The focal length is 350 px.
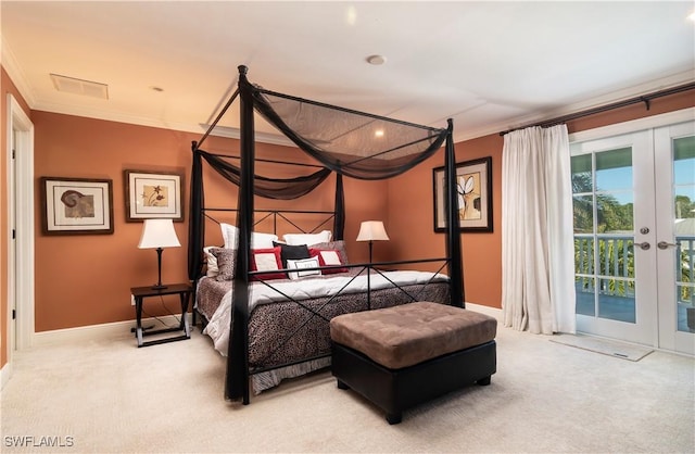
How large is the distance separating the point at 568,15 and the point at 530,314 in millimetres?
2763

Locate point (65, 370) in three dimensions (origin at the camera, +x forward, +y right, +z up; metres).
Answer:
(2.77, -2.22, -1.13)

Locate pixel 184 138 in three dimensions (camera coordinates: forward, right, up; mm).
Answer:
(4117, -1916, 1038)

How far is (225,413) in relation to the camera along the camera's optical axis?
2105 millimetres

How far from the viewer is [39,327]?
3.40 m

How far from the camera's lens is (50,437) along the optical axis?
1.88 m

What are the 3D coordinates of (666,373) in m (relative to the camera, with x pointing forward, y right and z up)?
(2.62, 2.38, -1.09)

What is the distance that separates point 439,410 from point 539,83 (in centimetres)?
277

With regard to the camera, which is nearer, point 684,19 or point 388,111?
point 684,19

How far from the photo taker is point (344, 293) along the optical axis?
9.00 ft

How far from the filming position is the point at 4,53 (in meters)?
2.42

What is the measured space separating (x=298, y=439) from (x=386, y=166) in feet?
6.25

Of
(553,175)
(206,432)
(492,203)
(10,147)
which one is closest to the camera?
(206,432)

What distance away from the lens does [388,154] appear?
2744mm

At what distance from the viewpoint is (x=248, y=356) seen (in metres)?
2.25

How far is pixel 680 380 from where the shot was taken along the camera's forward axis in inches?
97.6

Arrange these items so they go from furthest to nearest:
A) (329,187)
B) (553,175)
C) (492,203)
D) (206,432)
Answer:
(329,187) > (492,203) > (553,175) > (206,432)

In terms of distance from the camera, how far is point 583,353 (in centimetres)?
305

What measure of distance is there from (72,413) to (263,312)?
1250 millimetres

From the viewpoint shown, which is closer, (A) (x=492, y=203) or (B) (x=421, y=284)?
(B) (x=421, y=284)

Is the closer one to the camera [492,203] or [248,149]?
[248,149]

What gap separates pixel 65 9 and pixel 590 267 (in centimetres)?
465

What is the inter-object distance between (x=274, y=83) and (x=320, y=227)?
2.31 metres
